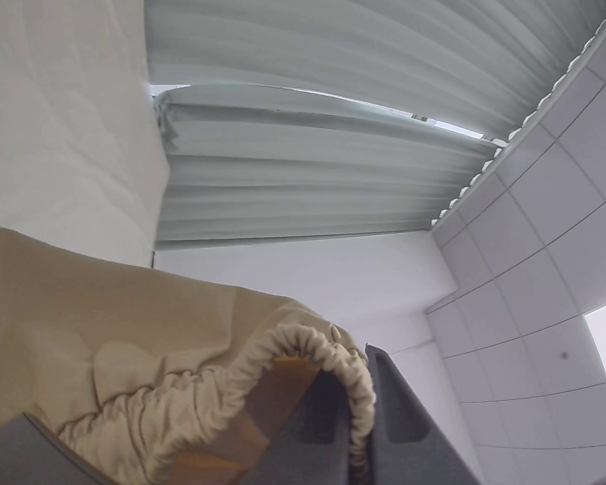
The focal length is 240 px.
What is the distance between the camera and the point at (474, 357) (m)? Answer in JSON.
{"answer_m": 2.06}
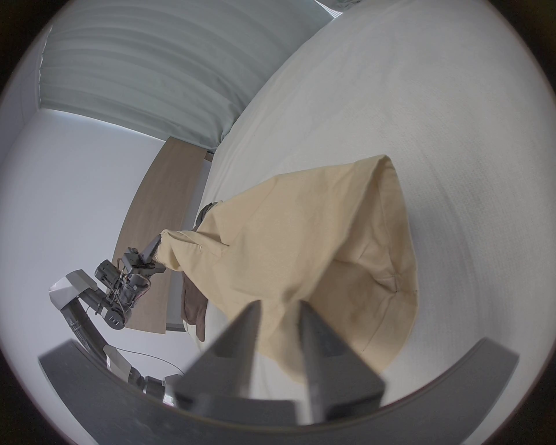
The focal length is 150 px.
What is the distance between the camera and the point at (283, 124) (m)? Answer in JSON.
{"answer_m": 0.32}
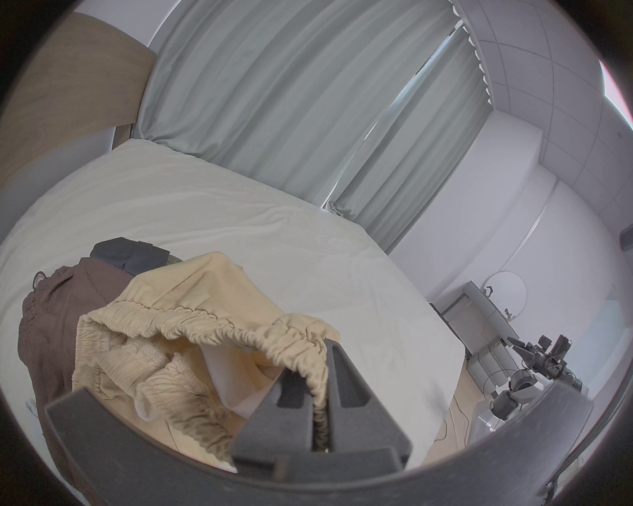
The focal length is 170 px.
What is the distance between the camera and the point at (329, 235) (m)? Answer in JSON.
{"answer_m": 0.97}
